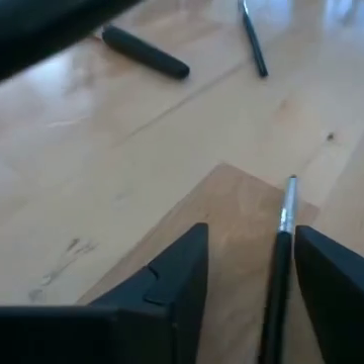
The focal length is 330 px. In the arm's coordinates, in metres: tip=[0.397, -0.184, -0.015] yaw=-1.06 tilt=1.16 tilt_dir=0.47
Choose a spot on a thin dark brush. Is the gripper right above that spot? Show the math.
Thin dark brush: at (280, 265)
Spot straight below the gripper: (255, 242)
Error right in the picture: about 0.007 m
Error up in the picture: about -0.008 m
Picture right, in the arm's axes = (cos(yaw), sin(yaw)) = (cos(-1.06), sin(-1.06)) = (0.489, -0.872)
Picture up, in the arm's axes = (-sin(yaw), cos(yaw)) = (0.872, 0.489)
Move = error right * picture right + error up * picture up = 0.007 * (0.489, -0.872) + (-0.008) * (0.872, 0.489) = (-0.004, -0.010) m
Target = tip + move = (0.397, -0.184) + (-0.004, -0.010) = (0.393, -0.194) m
Length of the move = sqrt((-0.004)^2 + (-0.010)^2) = 0.011 m
Lined up (within 0.02 m)? 0.011 < 0.02, so yes
